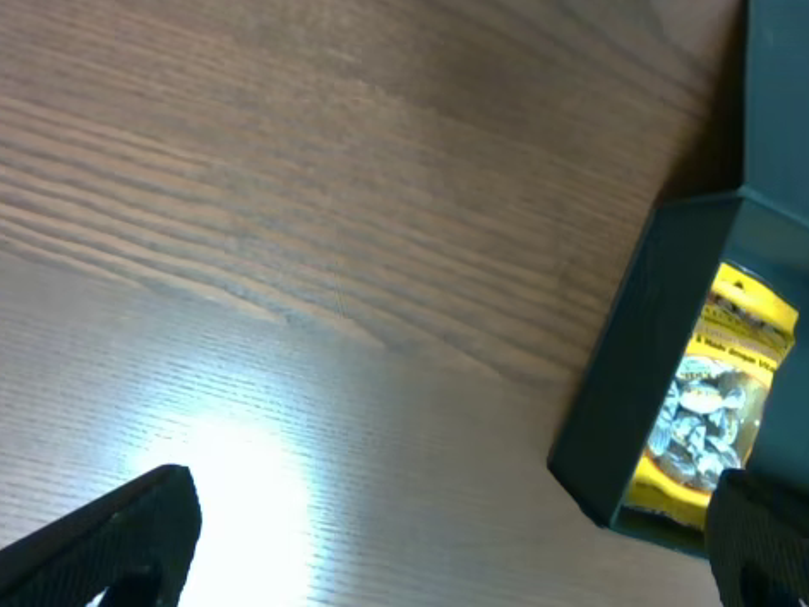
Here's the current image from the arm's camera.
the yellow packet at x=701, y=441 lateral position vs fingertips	15.0 centimeters right
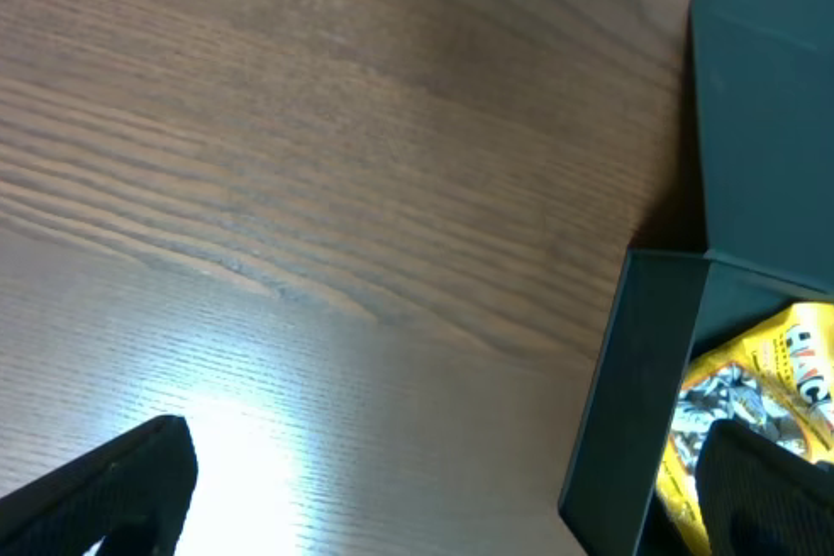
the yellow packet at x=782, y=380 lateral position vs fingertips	21.3 centimeters right
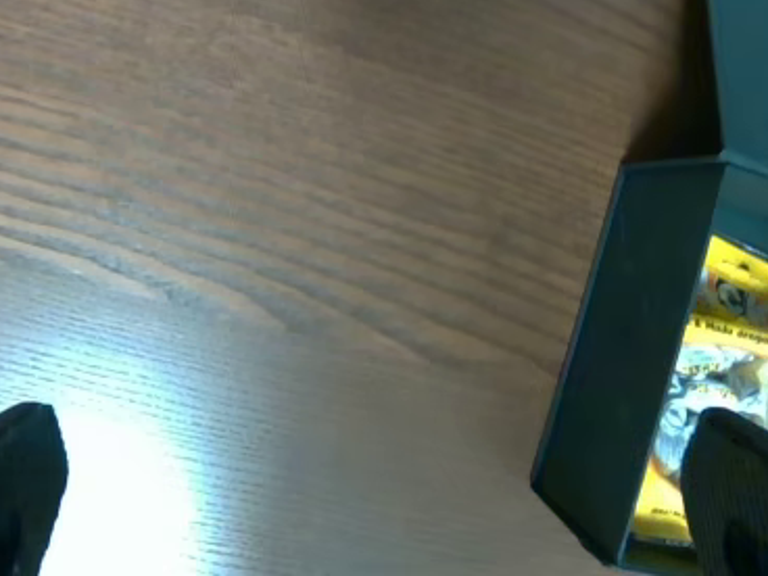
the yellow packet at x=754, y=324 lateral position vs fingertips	20.3 centimeters right
